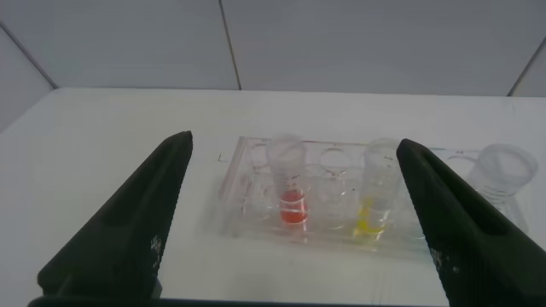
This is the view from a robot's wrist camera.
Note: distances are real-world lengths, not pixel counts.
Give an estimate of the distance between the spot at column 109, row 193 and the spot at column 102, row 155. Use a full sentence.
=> The Euclidean distance from the spot at column 109, row 193 to the spot at column 102, row 155 measures 3.1in.
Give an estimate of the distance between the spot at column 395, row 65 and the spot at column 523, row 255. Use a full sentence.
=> The Euclidean distance from the spot at column 395, row 65 to the spot at column 523, row 255 measures 14.5in.
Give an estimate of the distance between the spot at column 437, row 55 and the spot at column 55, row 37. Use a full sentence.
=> The Euclidean distance from the spot at column 437, row 55 to the spot at column 55, row 37 measures 23.0in.
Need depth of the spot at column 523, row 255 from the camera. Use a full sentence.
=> Seen from the camera, the spot at column 523, row 255 lies at a depth of 2.7in.
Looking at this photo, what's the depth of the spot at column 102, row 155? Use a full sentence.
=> The distance from the camera to the spot at column 102, row 155 is 15.8in.
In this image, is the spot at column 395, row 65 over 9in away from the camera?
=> Yep
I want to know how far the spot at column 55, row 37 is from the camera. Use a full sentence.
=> As far as I can tell, the spot at column 55, row 37 is 17.7in from the camera.
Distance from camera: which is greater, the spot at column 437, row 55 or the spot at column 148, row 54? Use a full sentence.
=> Between the spot at column 148, row 54 and the spot at column 437, row 55, the one that lies farther from the camera is the spot at column 148, row 54.
